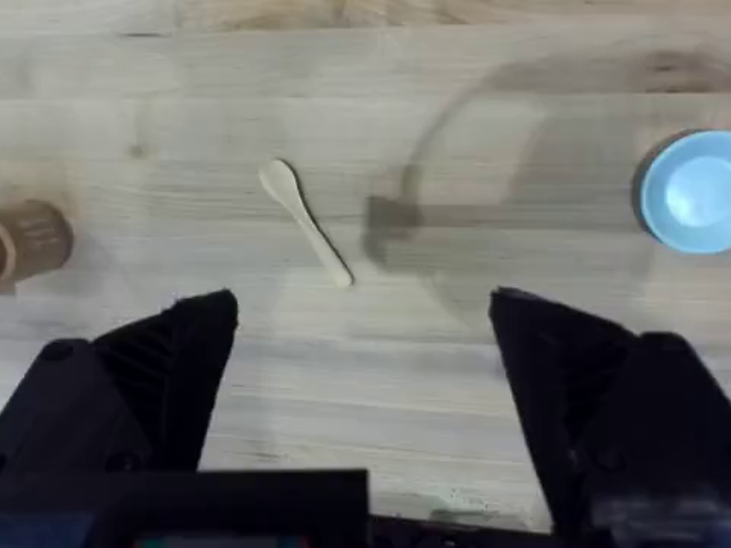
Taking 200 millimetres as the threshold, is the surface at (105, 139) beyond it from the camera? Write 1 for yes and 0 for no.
1
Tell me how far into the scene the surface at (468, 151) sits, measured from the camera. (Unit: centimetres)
39.0 centimetres
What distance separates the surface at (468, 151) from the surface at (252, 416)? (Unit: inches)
10.8 inches
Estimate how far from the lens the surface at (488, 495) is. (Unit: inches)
17.6 inches
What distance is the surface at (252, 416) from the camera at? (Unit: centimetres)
46.5 centimetres
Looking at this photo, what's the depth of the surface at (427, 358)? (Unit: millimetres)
430 millimetres
